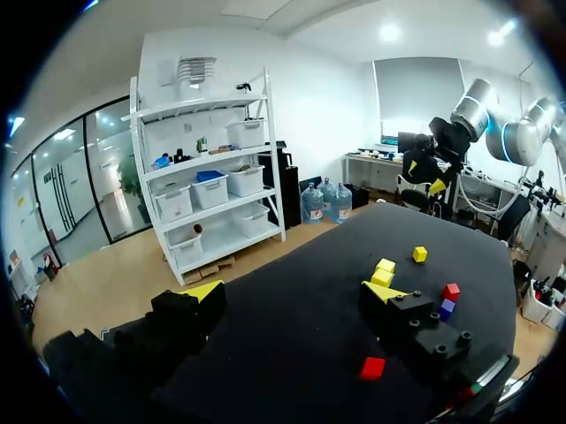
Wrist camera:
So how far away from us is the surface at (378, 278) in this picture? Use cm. 28.6
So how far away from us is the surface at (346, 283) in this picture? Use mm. 392
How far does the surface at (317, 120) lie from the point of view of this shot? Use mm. 2219
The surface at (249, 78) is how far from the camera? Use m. 1.541
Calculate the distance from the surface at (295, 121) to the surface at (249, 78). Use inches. 30.3
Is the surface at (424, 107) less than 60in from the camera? No
